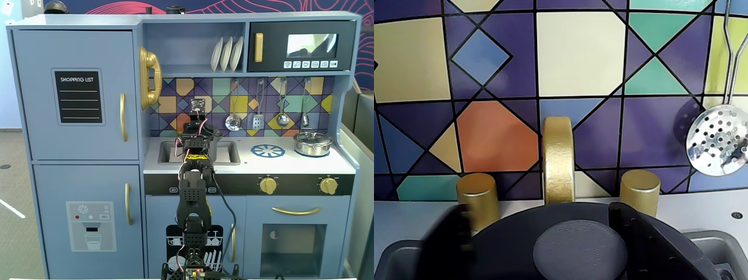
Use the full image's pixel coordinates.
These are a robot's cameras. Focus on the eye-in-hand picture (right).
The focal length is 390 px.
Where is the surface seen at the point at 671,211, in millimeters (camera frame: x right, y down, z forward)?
(84, 64, 330)

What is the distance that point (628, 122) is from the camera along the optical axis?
1.000 ft

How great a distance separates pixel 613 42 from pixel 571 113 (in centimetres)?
6.4

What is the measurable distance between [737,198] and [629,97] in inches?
5.79

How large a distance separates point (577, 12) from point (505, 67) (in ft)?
0.215

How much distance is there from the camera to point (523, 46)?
0.273 meters

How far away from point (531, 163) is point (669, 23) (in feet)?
0.509

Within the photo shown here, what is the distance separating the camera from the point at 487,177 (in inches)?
12.14

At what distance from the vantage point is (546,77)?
28.5cm

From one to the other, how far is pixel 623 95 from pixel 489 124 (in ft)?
0.351

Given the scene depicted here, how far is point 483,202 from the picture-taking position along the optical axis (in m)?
0.289

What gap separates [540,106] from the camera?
11.67 inches

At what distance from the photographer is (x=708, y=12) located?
0.867 feet

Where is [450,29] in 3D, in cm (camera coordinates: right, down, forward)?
(-8.8, -7.8, 26.7)

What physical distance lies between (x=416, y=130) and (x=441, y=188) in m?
0.060

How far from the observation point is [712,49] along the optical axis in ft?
0.907

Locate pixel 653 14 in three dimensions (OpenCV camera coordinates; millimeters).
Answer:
(56, -87, 264)

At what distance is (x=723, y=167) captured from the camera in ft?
1.007
